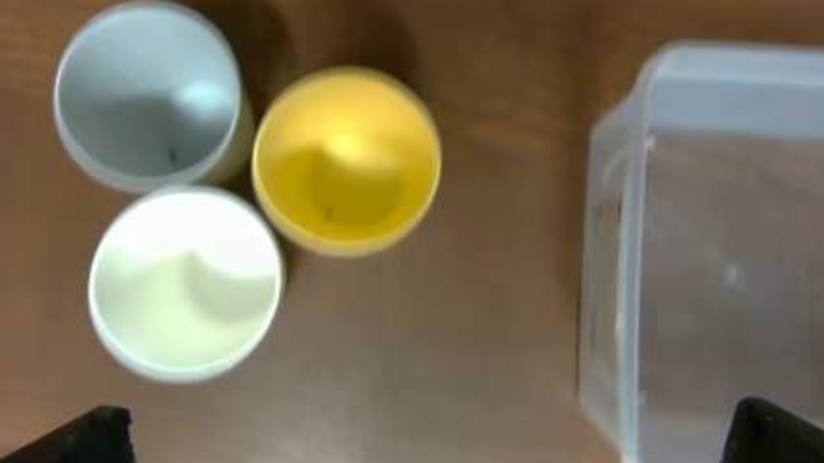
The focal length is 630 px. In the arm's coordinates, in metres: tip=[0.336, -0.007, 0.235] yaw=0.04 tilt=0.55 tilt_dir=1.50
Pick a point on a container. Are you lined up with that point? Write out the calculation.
Container: pixel (805, 234)
Where the gripper would land: (384, 324)
Offset right in the picture ≈ 0.242 m
Offset up in the picture ≈ 0.053 m
Picture right, in the arm's axes = (cos(yaw), sin(yaw)) = (cos(0.04), sin(0.04)) = (0.999, 0.040)
Picture up, in the arm's axes = (-sin(yaw), cos(yaw)) = (-0.040, 0.999)
Move = offset right · picture right + offset up · picture up = 0.242 · (0.999, 0.040) + 0.053 · (-0.040, 0.999) = (0.240, 0.063) m
Target = tip + move = (0.336, -0.007) + (0.240, 0.063) = (0.576, 0.056) m
Length of the move = √(0.240² + 0.063²) = 0.248 m
Lined up (within 0.02 m)? 0.248 ≥ 0.02, so no
